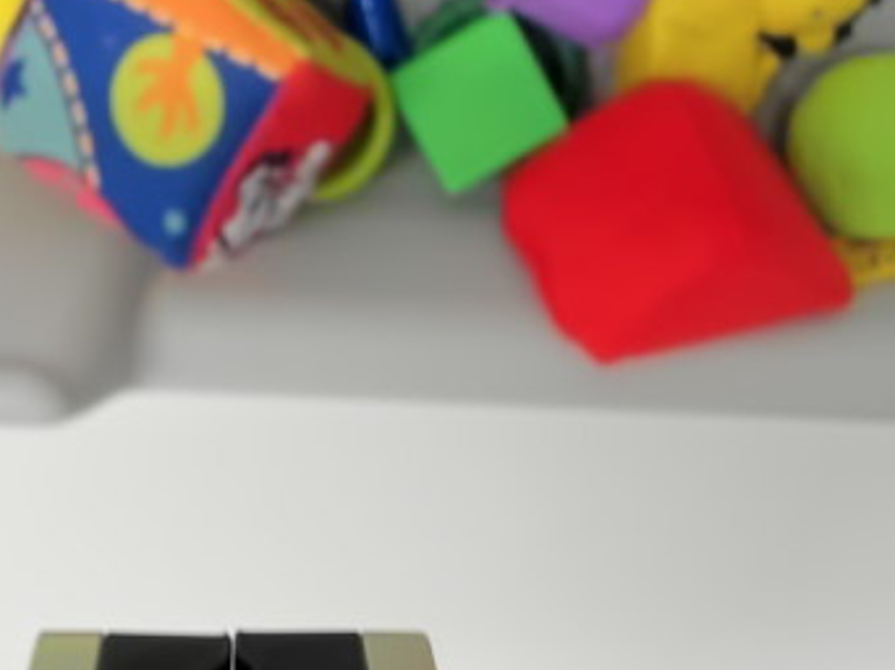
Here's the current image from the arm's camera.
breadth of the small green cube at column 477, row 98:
0.046 m
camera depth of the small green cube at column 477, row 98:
0.434 m
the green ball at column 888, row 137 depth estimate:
0.420 m
